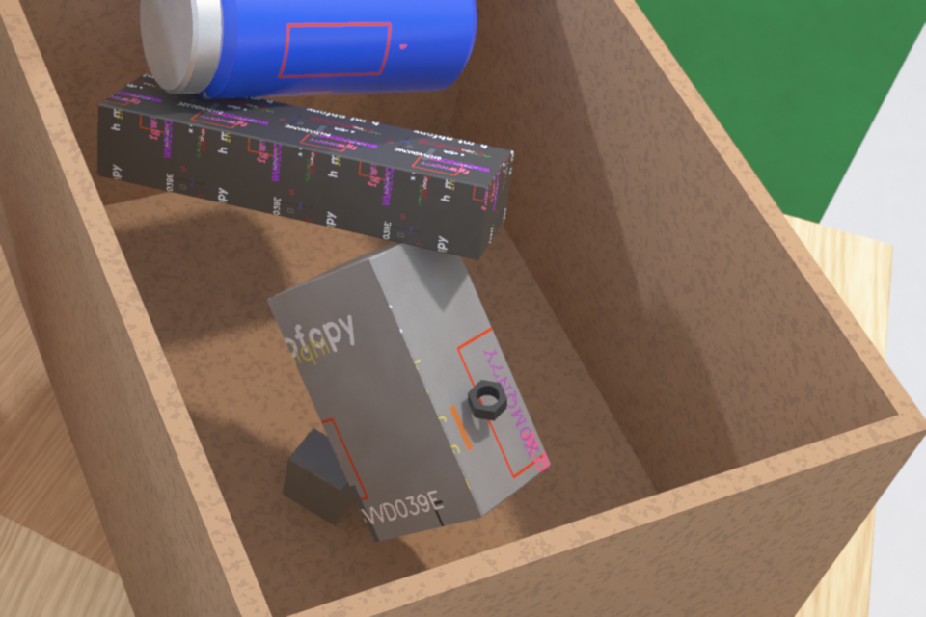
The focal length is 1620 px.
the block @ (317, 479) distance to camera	826 mm
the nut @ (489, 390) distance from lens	751 mm
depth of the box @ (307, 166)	743 mm
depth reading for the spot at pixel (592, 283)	907 mm
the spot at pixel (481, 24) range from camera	957 mm
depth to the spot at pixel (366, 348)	747 mm
